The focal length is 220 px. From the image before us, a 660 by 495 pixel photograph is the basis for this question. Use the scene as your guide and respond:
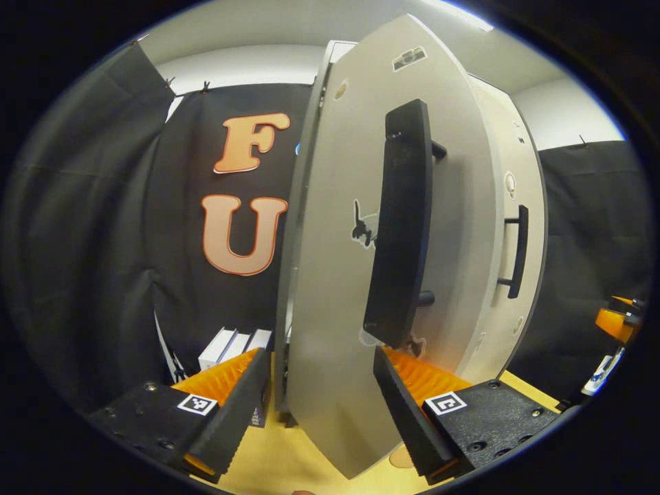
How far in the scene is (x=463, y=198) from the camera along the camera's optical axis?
0.100m

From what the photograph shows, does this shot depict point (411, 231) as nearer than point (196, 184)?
Yes

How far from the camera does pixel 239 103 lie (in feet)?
2.135

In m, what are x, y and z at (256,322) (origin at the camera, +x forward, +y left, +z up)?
(0.685, 0.253, -0.294)

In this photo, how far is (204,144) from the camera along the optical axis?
636mm

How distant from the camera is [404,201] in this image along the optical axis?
0.338ft

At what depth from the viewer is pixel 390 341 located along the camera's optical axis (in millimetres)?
101

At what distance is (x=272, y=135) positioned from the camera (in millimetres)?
659

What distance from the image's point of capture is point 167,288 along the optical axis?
1.973 ft

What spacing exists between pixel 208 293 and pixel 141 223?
367 millimetres

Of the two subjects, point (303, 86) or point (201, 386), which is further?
point (303, 86)

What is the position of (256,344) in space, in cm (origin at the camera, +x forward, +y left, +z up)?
(35.7, 13.5, -20.4)

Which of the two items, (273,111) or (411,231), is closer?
(411,231)

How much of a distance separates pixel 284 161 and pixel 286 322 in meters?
0.586

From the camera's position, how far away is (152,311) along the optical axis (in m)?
0.557

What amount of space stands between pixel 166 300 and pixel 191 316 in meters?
0.118

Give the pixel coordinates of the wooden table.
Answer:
(269, 460)

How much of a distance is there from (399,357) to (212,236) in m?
0.696
